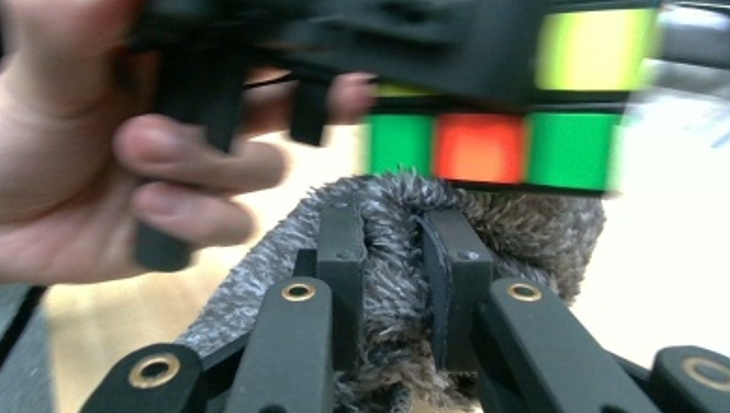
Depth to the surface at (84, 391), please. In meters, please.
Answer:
0.204 meters
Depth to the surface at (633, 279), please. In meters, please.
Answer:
0.271 meters
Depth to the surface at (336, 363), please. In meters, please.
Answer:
0.078 meters
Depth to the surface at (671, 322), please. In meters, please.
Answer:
0.239 meters
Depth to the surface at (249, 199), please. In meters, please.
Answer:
0.362 meters
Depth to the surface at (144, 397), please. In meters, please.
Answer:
0.051 meters
